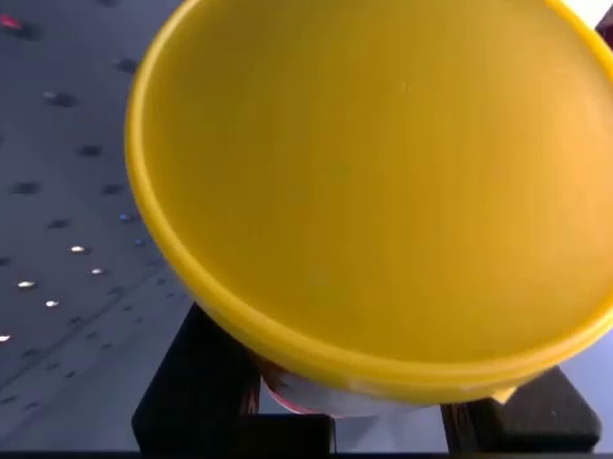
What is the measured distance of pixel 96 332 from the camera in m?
0.260

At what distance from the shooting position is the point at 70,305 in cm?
22.9

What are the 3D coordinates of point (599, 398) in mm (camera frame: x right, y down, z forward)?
(195, 113, 274)

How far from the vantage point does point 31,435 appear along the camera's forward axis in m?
0.254

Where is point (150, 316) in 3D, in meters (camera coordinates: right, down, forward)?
(-0.109, 0.061, 0.291)

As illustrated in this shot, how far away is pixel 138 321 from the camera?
28.5 cm

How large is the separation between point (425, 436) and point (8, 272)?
245mm

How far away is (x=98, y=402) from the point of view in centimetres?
26.5

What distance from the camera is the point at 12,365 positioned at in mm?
226

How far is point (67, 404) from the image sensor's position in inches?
10.39

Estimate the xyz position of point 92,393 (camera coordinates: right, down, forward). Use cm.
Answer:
(-13.8, 10.6, 26.8)

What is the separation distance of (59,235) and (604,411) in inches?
13.35

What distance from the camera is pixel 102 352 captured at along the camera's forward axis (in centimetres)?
27.7

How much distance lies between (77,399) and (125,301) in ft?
0.236

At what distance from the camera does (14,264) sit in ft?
0.605
